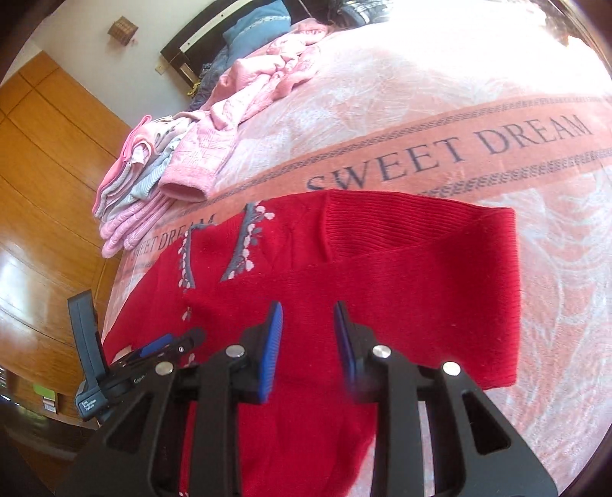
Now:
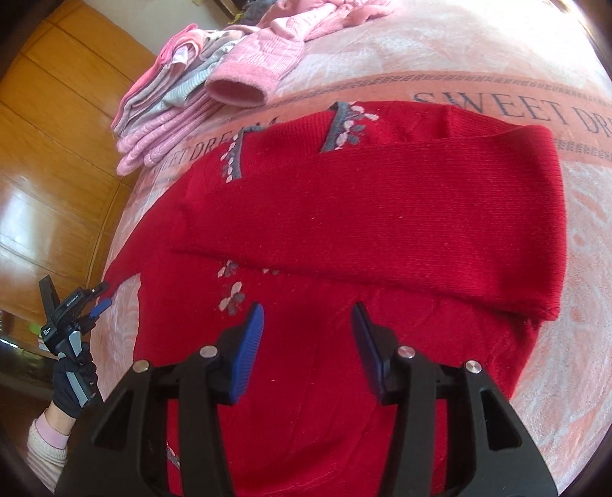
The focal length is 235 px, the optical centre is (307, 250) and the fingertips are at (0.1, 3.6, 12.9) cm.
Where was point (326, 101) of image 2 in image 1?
[245, 198]
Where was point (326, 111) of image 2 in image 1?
[239, 214]
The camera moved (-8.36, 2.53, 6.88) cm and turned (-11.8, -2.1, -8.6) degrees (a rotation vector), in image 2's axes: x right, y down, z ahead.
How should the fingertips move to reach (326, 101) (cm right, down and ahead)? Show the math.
In image 1: (245, 198)
Lens distortion: too large to triangulate
Depth ≈ 24.0 cm
Right of the camera ≈ 2.3 cm
Down from the camera ≈ -17.9 cm
From the fingertips = (right, down, depth) - fingertips = (2.3, -17.9, 24.0) - (0.1, 3.6, 12.9) = (2.2, -21.5, 11.1) cm
Between the fingers? no
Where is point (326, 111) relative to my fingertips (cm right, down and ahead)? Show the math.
In image 1: (239, 214)
Lens distortion: too large to triangulate
Depth ≈ 20.8 cm
Right of the camera ≈ 1.9 cm
Down from the camera ≈ -14.1 cm
From the fingertips = (right, down, depth) - fingertips = (1.9, -14.1, 20.8) - (0.1, 3.6, 12.9) = (1.8, -17.7, 7.9) cm
Between the fingers? no
